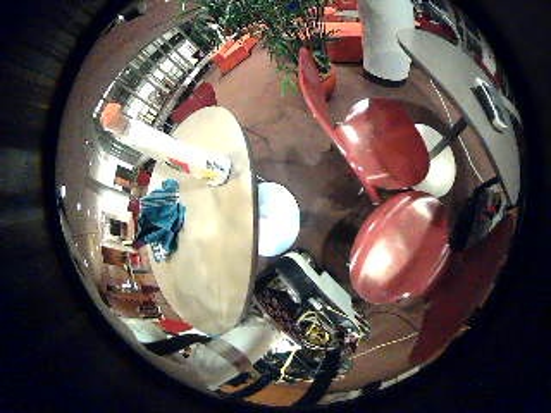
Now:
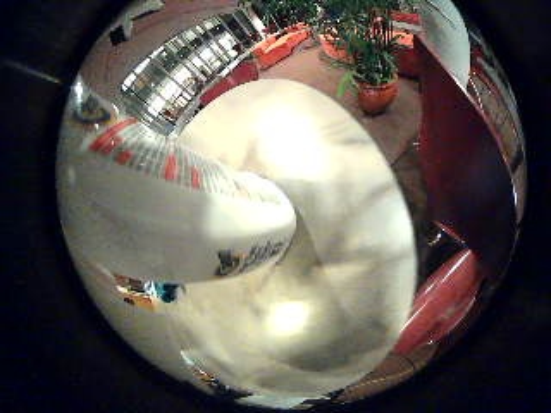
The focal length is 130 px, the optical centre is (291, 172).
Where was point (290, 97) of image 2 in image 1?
[221, 118]
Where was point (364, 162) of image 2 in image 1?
[237, 141]
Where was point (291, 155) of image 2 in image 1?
[219, 145]
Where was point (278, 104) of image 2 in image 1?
[216, 123]
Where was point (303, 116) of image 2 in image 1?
[224, 128]
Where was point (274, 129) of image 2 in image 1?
[215, 136]
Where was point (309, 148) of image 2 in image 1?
[224, 141]
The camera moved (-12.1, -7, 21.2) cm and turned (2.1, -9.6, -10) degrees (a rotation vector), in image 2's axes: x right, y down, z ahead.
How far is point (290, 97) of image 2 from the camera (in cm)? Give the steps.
In image 1: (221, 118)
Lens distortion: too large to triangulate
Depth ≈ 17.4 cm
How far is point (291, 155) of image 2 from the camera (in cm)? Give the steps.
In image 1: (219, 145)
Lens distortion: too large to triangulate
Depth ≈ 13.0 cm
